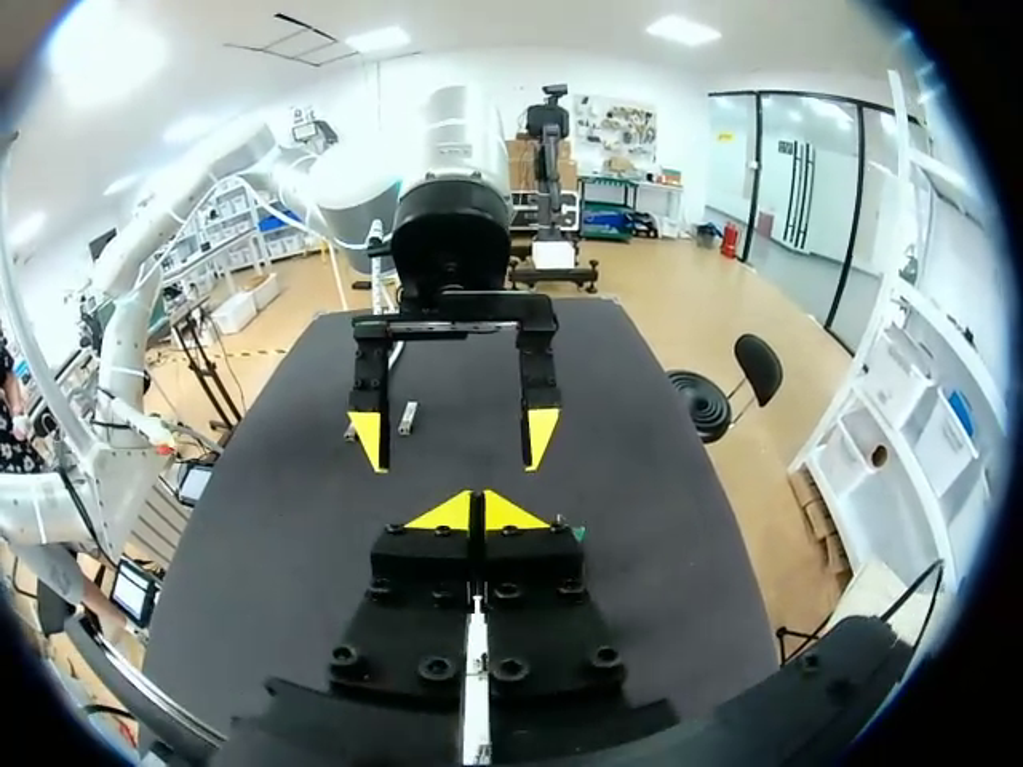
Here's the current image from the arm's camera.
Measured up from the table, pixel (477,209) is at 281 millimeters.
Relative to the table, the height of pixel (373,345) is 201 millimeters.
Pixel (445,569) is 233 millimeters above the table.
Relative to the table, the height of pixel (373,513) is 0 millimeters.
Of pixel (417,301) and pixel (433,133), pixel (433,133) is higher.
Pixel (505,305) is 214 millimeters above the table.
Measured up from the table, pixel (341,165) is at 318 millimeters.
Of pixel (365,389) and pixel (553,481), pixel (365,389) is higher.
